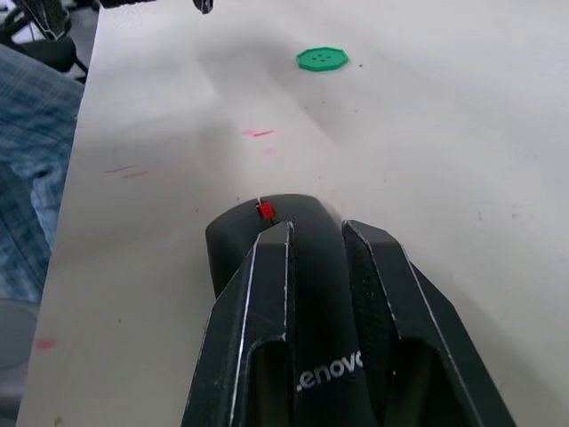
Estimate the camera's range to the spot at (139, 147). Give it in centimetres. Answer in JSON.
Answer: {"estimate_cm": 24.5}
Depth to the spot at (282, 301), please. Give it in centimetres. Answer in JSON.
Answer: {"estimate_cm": 6.3}
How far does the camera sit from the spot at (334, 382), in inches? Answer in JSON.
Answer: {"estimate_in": 3.5}
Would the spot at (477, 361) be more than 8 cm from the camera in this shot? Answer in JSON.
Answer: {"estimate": false}
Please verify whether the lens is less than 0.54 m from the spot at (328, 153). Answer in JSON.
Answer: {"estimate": true}
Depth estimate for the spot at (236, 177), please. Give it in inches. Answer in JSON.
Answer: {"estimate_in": 8.4}
